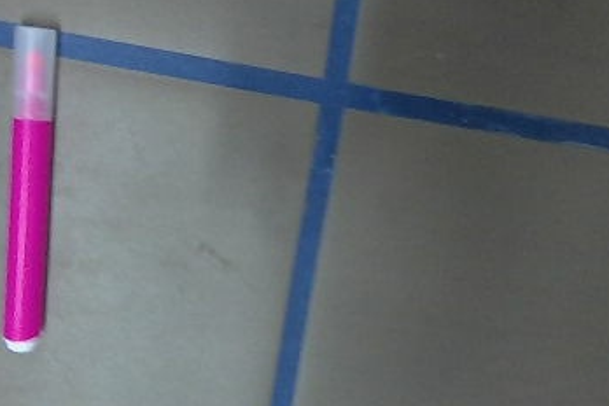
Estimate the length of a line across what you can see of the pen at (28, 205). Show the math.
Actual span ≈ 13.7 cm
Endpoints: (23, 352), (36, 29)
Span in pixels = √((36 - 23)² + (352 - 29)²) = 323 px
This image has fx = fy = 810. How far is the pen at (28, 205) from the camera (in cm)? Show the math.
Distance = focal length × actual span / span in pixels = 810 × 13.7 / 323 = 34.4 cm
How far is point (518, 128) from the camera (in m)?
0.337
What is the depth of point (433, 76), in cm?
33.1
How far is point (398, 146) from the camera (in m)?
0.337
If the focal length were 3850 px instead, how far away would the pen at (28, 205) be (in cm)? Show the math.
Distance = focal length × actual span / span in pixels = 3850 × 13.7 / 323 = 163.3 cm
